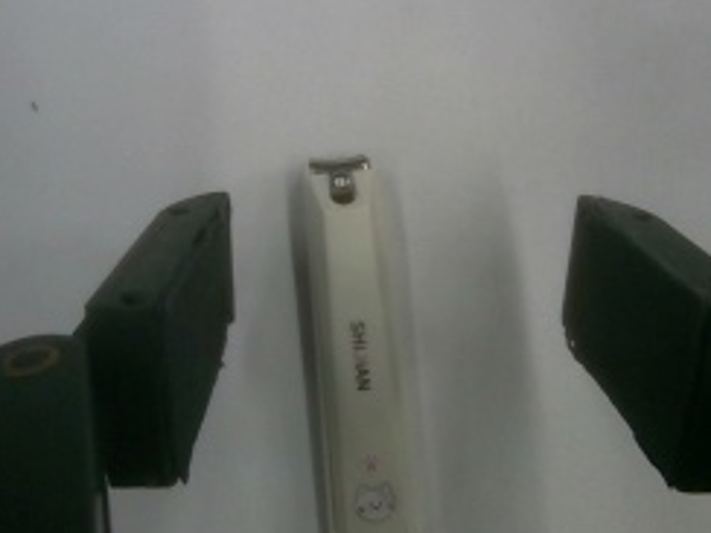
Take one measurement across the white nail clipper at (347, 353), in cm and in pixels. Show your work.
Actual size ≈ 1.3 cm
Edge pixels: (316, 356), (392, 349)
Size in pixels = √((392 − 316)² + (356 − 349)²) = 76 px
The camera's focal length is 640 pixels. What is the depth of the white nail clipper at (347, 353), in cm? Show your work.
Depth = focal length × actual size / size in pixels = 640 × 1.3 / 76 = 10.9 cm
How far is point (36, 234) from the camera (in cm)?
11.7
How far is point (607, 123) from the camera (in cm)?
12.7
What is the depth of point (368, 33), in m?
0.126
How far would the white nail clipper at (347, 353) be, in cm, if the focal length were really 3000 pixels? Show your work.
Depth = focal length × actual size / size in pixels = 3000 × 1.3 / 76 = 51.3 cm
